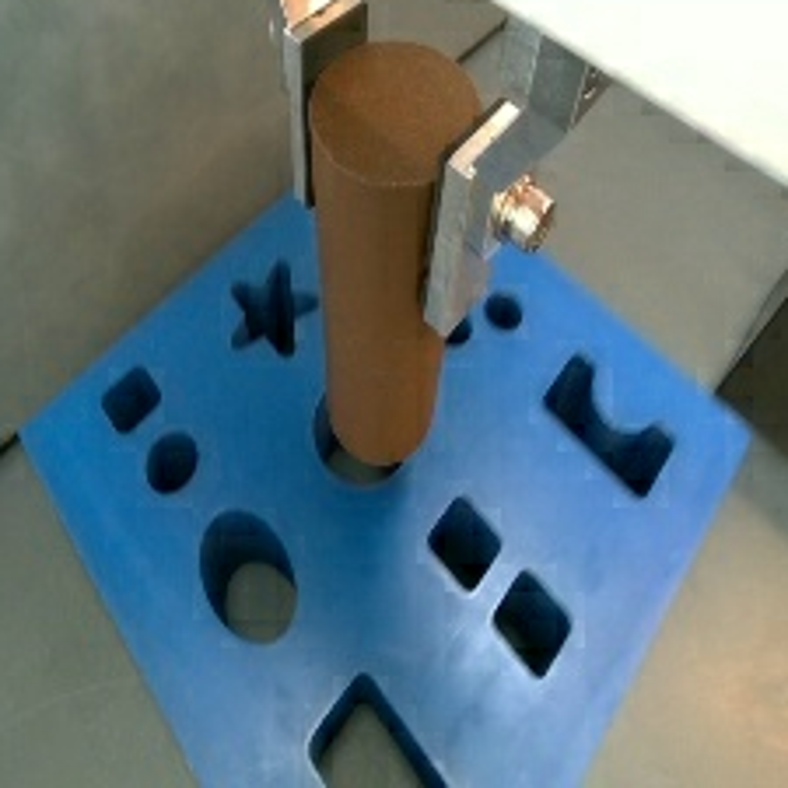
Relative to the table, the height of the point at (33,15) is 0.110 m.
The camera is 0.259 m above the table.
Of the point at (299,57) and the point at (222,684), the point at (299,57) is higher.
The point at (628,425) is 0.049 m above the table.
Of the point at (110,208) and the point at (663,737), the point at (110,208) is higher.
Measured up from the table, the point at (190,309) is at 0.050 m.
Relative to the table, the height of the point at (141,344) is 0.050 m.
